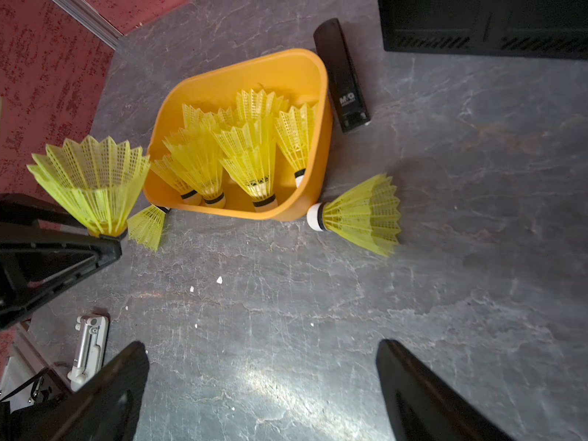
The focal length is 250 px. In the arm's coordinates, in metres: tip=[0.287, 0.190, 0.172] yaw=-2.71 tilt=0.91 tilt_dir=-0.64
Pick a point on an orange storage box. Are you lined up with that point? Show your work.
Orange storage box: pixel (241, 72)
Where the gripper would land if lowered vertically: (354, 324)
Gap right in the image ≈ -0.085 m
Gap up in the image ≈ 0.253 m
Image right, in the arm's axes = (cos(yaw), sin(yaw)) = (cos(-2.71), sin(-2.71)) = (-0.908, -0.418)
Image up, in the arm's axes = (-sin(yaw), cos(yaw)) = (0.418, -0.908)
Move = gap right × image right + gap up × image up = -0.085 × (-0.908, -0.418) + 0.253 × (0.418, -0.908) = (0.183, -0.194) m
New position = tip + move = (0.287, 0.190) + (0.183, -0.194) = (0.470, -0.004) m
Length of the move = √(0.183² + (-0.194)²) = 0.267 m
Lined up (within 0.02 m)? 0.267 ≥ 0.02, so no
